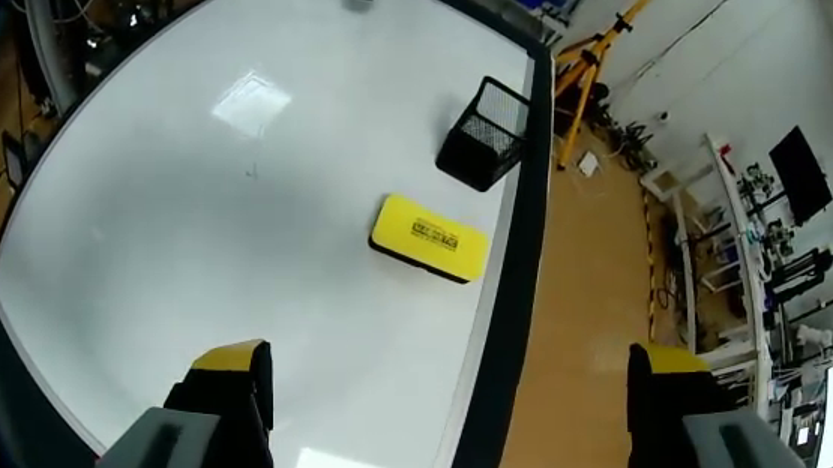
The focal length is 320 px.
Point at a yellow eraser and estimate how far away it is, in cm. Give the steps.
Position in the image: (414, 234)
Edges: (377, 218), (484, 262)
Span in pixels = √((484 - 377)² + (262 - 218)²) = 116 px
True span ≈ 11.0 cm
Distance from the camera = focal length · true span / span in pixels = 320 · 11.0 / 116 = 30.3 cm
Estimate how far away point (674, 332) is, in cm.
169.3
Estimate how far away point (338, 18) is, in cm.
41.9
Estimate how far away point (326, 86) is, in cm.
34.9
